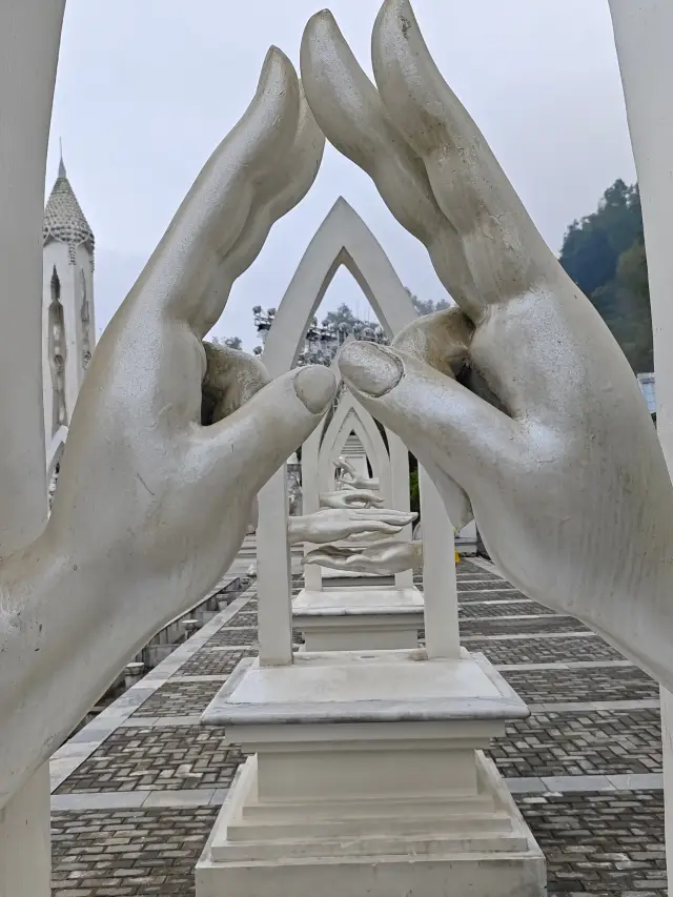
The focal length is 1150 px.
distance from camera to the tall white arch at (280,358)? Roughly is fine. approx. 458 cm
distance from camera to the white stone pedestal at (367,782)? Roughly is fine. approx. 420 cm
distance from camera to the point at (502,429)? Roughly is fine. approx. 229 cm
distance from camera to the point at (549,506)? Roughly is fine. approx. 229 cm
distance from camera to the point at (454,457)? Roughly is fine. approx. 231 cm
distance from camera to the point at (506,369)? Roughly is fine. approx. 232 cm
